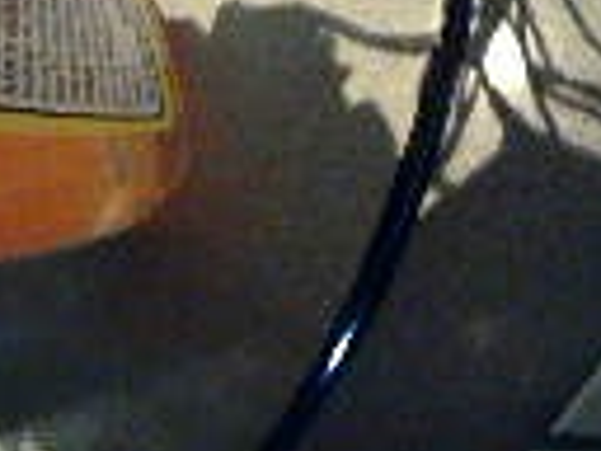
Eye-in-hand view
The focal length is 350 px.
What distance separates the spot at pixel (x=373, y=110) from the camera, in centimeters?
6.2 cm
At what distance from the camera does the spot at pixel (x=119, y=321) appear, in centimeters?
9.1 cm
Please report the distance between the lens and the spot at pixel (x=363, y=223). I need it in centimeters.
6.6 cm
